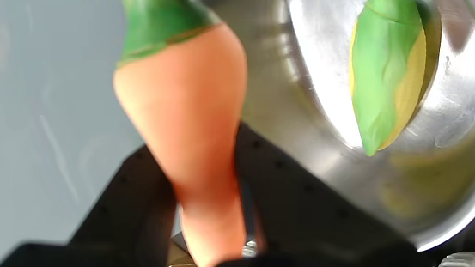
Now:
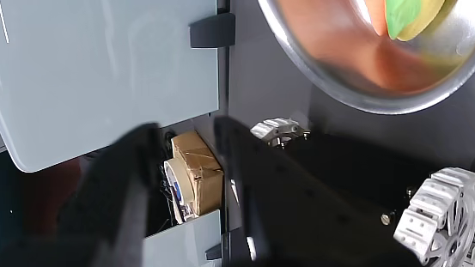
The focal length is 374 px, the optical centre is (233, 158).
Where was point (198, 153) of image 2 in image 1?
[181, 263]
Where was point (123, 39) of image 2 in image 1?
[79, 187]
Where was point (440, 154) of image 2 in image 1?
hidden
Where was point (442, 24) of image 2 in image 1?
[415, 119]
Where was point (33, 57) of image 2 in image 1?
out of view
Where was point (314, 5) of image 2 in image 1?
[278, 134]
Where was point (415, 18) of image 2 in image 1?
[391, 130]
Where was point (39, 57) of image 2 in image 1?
[3, 225]
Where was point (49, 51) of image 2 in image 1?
[10, 216]
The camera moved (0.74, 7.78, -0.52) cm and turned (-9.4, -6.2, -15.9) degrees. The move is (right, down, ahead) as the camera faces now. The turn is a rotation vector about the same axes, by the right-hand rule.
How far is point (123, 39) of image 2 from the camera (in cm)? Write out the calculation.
Same point in image 1: (79, 187)
Lens distortion: too large to triangulate
Depth ~ 47.7 cm
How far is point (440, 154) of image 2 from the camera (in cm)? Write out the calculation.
Same point in image 1: hidden, so can't triangulate
Depth ~ 28.6 cm
